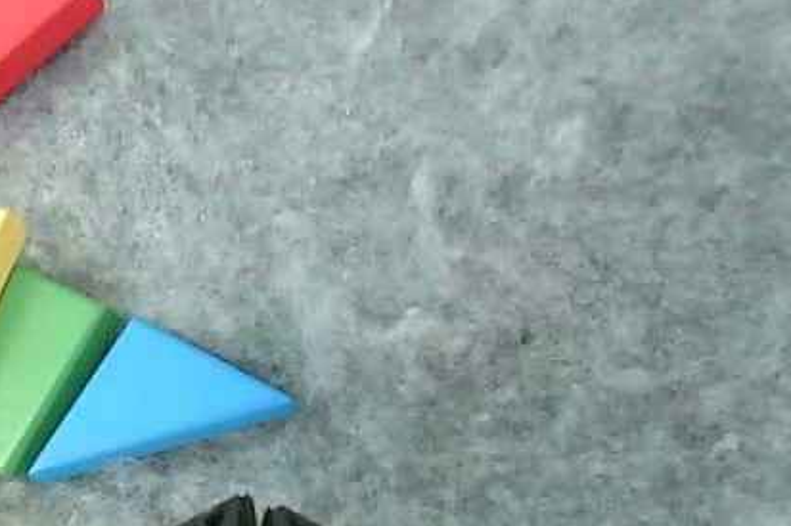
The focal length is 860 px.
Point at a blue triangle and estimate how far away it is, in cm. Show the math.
Pixel: (152, 398)
Endpoints: (129, 322), (164, 450)
Size in the image = sqrt((164 - 129)^2 + (450 - 322)^2) = 133 px
True size: about 2.4 cm
Depth = focal length * true size / size in the image = 860 * 2.4 / 133 = 15.5 cm
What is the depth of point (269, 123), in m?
0.17
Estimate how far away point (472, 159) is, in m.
0.16
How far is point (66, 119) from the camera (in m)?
0.18
